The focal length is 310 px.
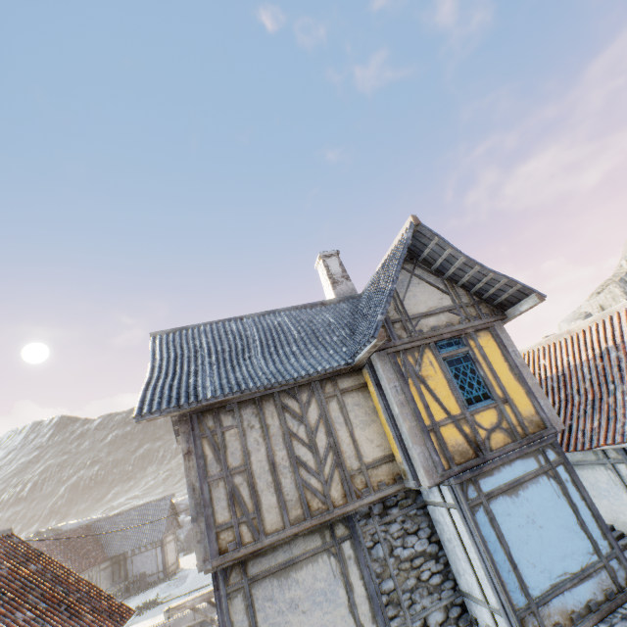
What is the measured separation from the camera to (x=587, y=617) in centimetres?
581

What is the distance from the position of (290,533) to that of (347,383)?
3.42 meters

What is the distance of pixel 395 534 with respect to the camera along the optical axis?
7.22 m

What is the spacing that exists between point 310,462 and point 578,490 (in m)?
5.96

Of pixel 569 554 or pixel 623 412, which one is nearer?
pixel 569 554

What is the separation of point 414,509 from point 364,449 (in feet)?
6.44

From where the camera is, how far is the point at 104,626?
740cm

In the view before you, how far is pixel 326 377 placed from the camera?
796 cm

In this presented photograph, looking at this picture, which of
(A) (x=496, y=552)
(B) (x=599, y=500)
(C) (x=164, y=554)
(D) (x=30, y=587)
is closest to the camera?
(A) (x=496, y=552)

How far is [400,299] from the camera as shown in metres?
8.39

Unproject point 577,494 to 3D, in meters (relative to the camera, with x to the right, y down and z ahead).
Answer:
(5.80, 3.97, 6.88)

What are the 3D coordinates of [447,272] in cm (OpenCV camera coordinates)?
(378, -115, 887)

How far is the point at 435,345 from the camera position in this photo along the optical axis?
8047 millimetres

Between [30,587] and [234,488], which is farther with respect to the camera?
[30,587]

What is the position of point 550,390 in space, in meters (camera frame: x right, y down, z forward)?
(7.59, 2.47, 10.05)

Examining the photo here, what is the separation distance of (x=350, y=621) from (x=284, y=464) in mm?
3272

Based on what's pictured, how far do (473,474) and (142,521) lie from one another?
3216 centimetres

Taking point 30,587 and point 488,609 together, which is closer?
point 488,609

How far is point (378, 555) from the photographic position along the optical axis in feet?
22.9

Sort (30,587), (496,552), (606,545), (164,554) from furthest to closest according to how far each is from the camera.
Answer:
(164,554) > (30,587) > (606,545) > (496,552)

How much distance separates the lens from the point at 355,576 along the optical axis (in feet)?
22.0

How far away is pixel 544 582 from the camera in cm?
597

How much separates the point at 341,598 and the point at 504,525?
3646 mm
